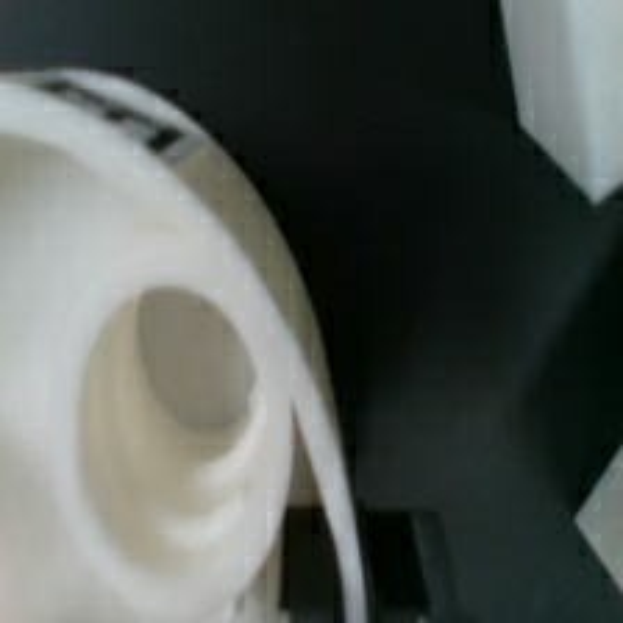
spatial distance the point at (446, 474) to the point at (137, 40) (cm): 8.0
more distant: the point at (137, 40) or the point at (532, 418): point at (532, 418)
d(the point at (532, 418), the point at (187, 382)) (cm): 7.5
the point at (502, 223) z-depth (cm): 9.1
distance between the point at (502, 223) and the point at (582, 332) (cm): 2.4
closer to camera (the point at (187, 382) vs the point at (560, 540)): point at (187, 382)
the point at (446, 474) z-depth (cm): 9.9
